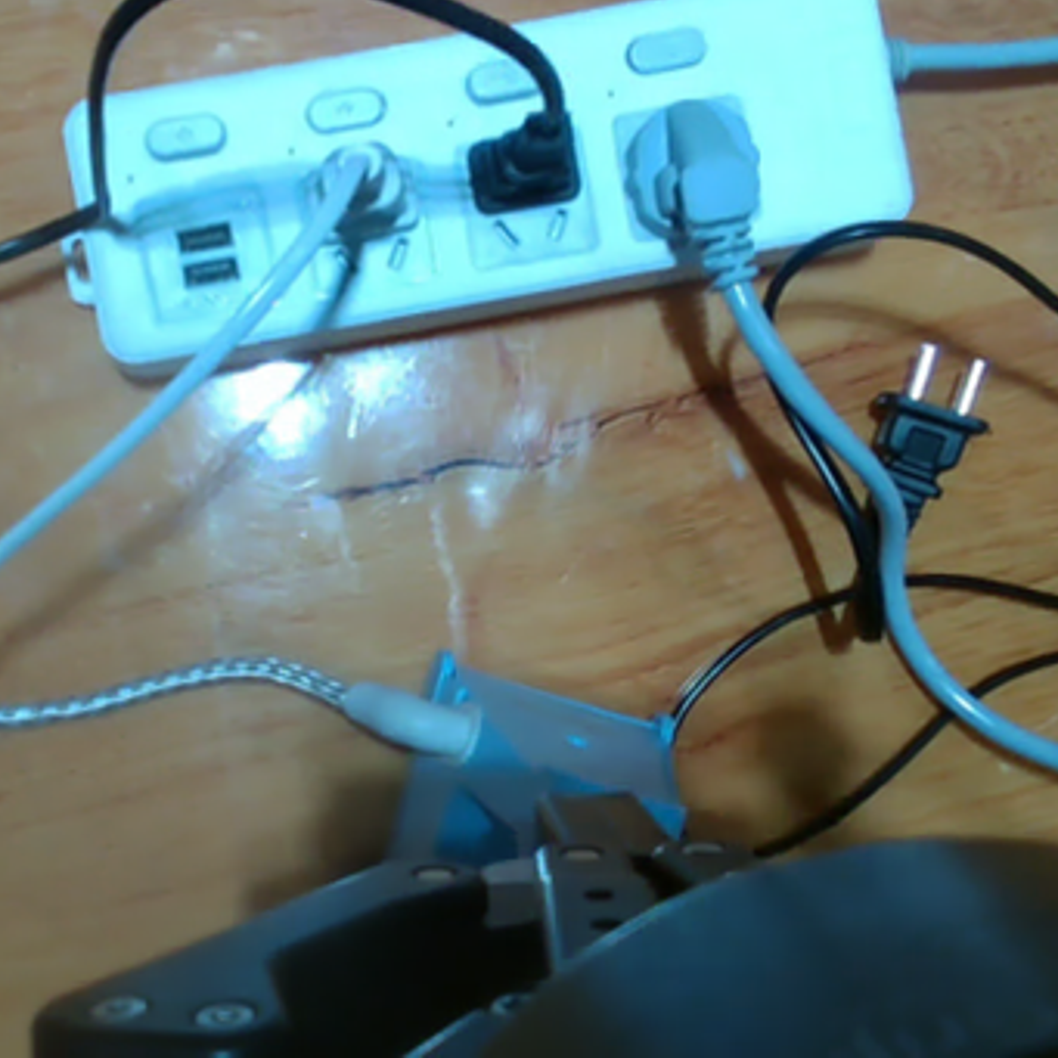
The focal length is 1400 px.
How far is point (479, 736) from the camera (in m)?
0.337
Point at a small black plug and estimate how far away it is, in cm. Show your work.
Position in the image: (929, 432)
Opposite edges: (881, 394), (962, 452)
Size in the image = √((962 - 881)² + (452 - 394)²) = 100 px
Physical size ≈ 2.6 cm
Distance = focal length × physical size / size in the image = 1400 × 2.6 / 100 = 36.4 cm
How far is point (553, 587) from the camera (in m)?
0.391
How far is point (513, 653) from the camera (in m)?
0.390
